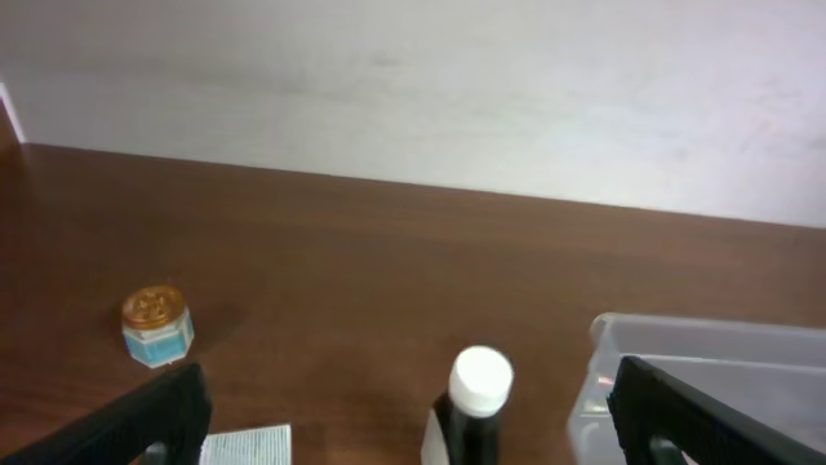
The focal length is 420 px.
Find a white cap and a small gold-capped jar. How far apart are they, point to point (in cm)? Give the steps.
White cap: pixel (483, 372), depth ≈ 20.9 cm
Small gold-capped jar: pixel (159, 333), depth ≈ 29.7 cm
Offset in the image plane ≈ 21.7 cm
Depth offset = 29.7 - 20.9 = 8.8 cm
Straight-line distance = sqrt(offset in the image plane^2 + depth offset^2) = sqrt(21.7^2 + 8.8^2) = 23.4 cm
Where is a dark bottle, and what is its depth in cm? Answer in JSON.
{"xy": [460, 443], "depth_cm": 21.8}
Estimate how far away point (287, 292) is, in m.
0.404
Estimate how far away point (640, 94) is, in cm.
57.2
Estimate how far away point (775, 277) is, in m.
0.538
